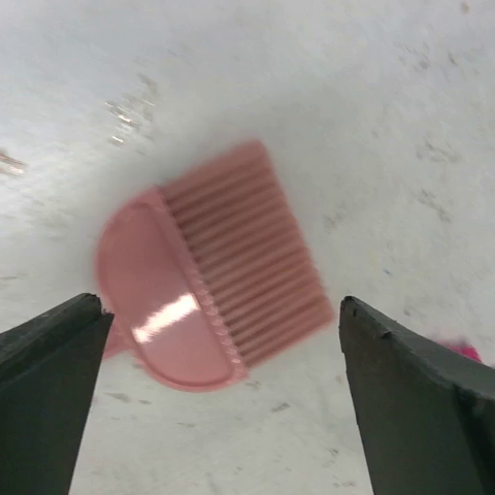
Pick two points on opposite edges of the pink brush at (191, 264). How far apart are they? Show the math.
Physical span: about 12.1 cm
Opposite edges: (159, 188), (240, 378)
Span in the image = sqrt((240 - 159)^2 + (378 - 188)^2) = 207 px
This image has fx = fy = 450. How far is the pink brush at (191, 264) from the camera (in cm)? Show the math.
Distance from the camera = focal length * physical span / span in the image = 450 * 12.1 / 207 = 26.3 cm
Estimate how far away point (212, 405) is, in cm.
26.8
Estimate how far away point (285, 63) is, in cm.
24.1
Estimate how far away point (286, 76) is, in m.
0.242
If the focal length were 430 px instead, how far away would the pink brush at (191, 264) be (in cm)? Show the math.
Distance from the camera = focal length * physical span / span in the image = 430 * 12.1 / 207 = 25.1 cm
